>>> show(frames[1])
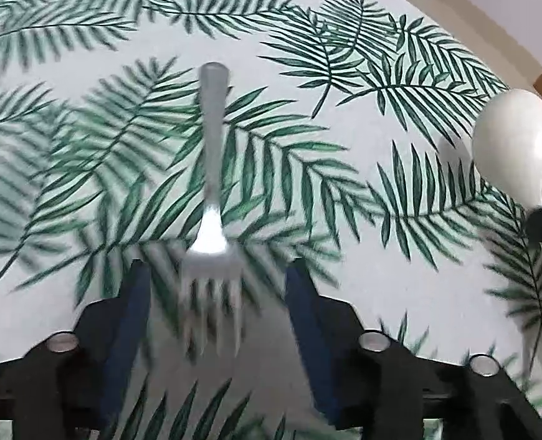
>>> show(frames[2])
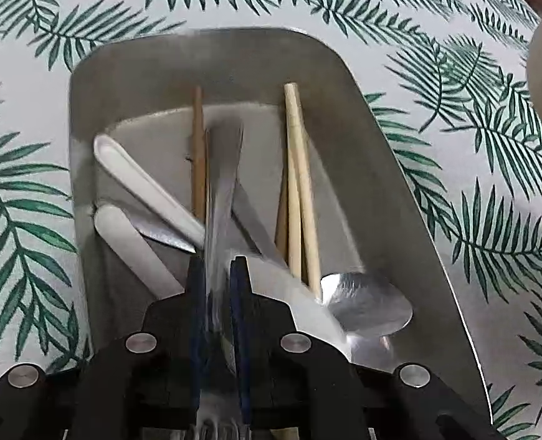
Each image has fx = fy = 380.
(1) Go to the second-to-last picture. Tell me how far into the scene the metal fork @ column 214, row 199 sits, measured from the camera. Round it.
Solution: 19 centimetres
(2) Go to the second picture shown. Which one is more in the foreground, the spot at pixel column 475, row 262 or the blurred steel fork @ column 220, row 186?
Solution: the blurred steel fork @ column 220, row 186
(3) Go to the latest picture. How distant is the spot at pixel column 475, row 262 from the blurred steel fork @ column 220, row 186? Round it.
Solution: 16 centimetres
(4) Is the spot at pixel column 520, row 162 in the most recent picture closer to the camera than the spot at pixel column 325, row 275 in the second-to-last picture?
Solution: no
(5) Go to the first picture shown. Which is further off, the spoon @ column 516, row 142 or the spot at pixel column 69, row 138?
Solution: the spot at pixel column 69, row 138
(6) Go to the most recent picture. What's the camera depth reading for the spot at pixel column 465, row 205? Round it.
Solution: 22 centimetres
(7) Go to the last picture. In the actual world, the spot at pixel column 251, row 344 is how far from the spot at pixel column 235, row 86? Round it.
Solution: 15 centimetres
